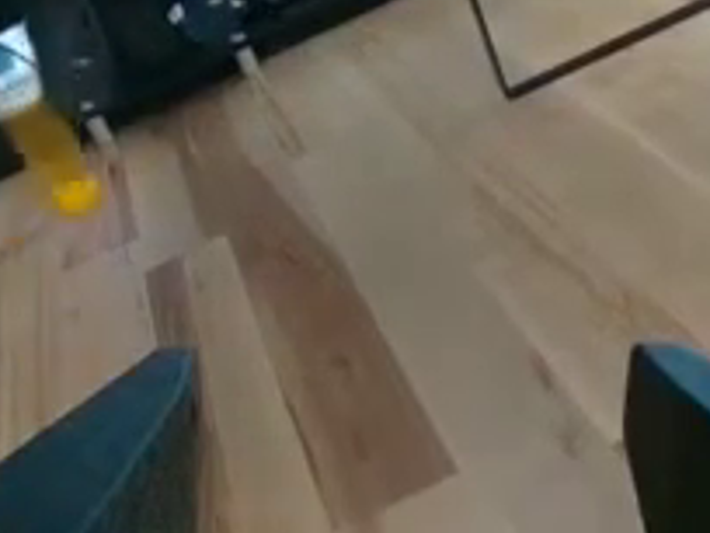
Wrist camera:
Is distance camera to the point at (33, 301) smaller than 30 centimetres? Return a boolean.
false
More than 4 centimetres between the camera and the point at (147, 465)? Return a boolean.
true
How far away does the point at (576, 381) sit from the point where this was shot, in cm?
The camera is 36.8 centimetres from the point at (576, 381).
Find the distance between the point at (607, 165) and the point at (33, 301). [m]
My estimate is 0.291 metres.
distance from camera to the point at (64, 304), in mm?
551 millimetres from the camera.
